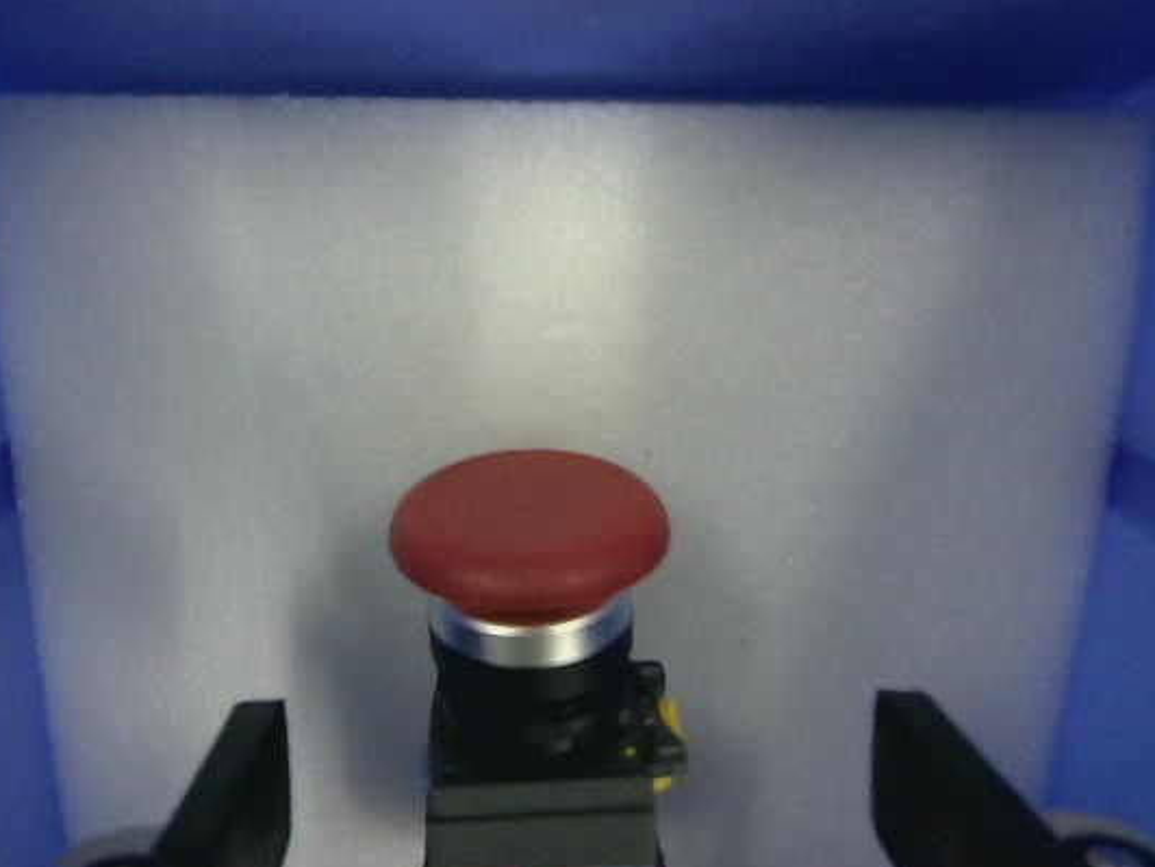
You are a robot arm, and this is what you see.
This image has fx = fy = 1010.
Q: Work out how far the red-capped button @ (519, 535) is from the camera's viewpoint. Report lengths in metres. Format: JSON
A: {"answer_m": 0.136}
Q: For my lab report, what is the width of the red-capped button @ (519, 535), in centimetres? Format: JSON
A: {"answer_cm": 3.9}
